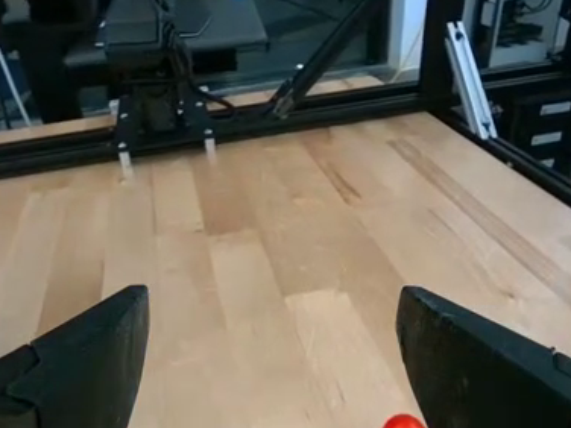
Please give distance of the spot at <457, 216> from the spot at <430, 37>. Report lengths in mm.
About 284 mm.
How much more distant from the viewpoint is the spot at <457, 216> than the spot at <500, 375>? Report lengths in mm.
About 394 mm.
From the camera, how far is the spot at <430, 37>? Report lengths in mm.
About 642 mm.
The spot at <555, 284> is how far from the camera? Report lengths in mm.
About 386 mm.
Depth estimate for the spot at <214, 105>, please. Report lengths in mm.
About 685 mm.
